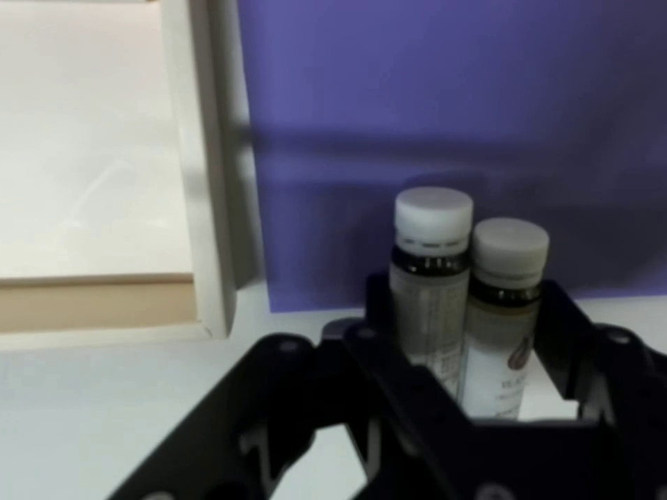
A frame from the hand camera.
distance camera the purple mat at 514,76 Approximately 5.7 inches
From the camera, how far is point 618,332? Approximately 4.8 inches
